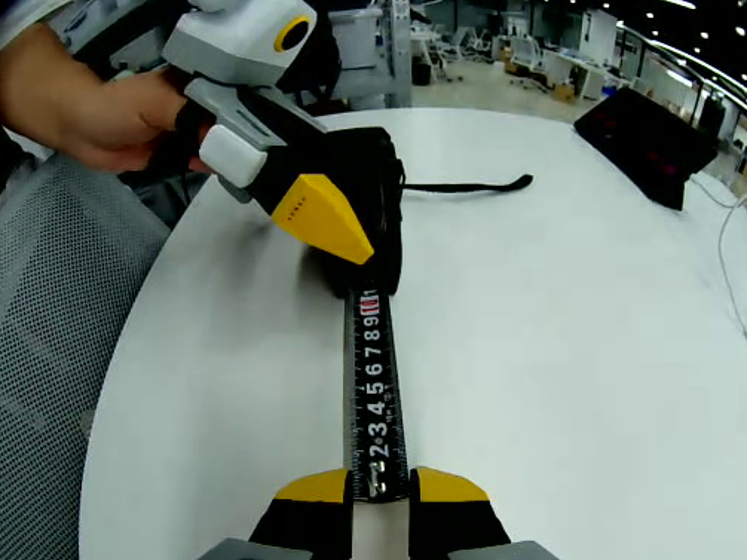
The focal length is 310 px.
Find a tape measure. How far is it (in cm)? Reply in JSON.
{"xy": [376, 458], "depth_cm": 11.4}
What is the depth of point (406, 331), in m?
0.180
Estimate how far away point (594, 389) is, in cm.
14.9
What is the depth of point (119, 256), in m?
0.212
